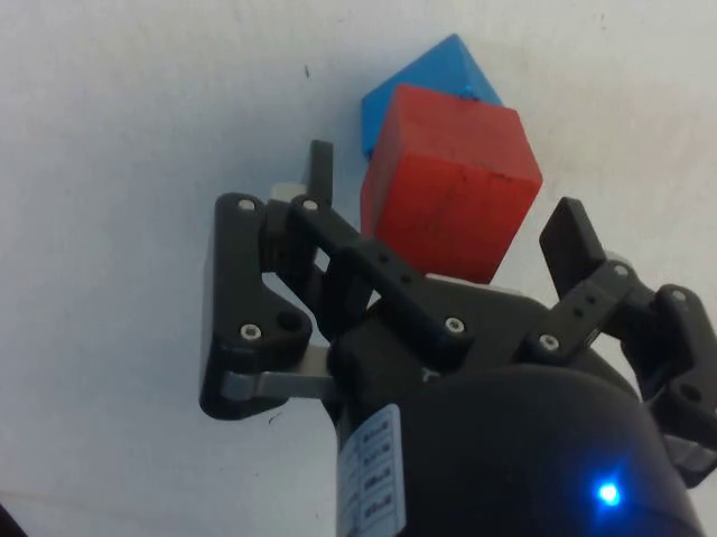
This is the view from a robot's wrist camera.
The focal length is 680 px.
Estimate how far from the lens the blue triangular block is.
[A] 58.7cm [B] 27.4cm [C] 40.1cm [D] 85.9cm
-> B
